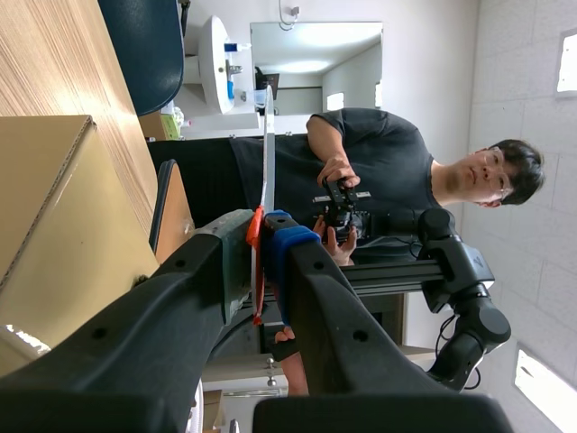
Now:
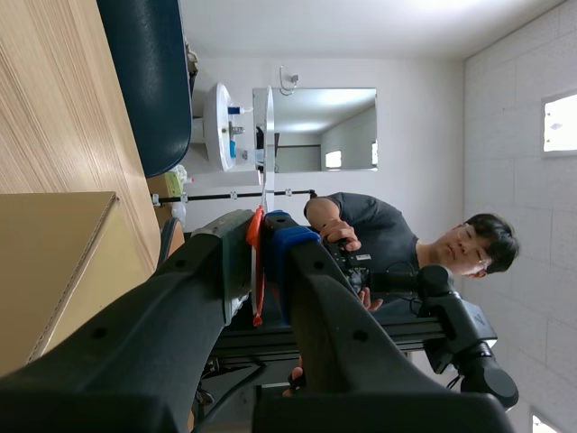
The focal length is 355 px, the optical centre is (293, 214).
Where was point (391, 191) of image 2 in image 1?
hidden
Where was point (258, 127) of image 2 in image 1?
[257, 67]
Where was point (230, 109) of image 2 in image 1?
[226, 46]
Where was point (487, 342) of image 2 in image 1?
[484, 283]
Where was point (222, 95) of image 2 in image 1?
[217, 29]
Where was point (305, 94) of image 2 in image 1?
[306, 29]
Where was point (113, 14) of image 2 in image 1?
out of view
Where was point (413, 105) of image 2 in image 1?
[421, 41]
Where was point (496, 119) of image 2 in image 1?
[509, 57]
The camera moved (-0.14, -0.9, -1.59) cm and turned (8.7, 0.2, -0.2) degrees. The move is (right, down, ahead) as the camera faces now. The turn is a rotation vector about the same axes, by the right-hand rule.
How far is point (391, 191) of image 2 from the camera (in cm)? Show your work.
Match in image 1: hidden, so can't triangulate
Depth: about 279.0 cm
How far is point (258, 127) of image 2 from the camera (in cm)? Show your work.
Match in image 1: (257, 67)
Lens distortion: small
Without the rotation = (257, 67) rotated by (-8.7, -0.2, 0.2) degrees = (258, 127)
Disparity in x = 258 - 258 = 0 px, too small to triangulate
Depth: about 264.4 cm
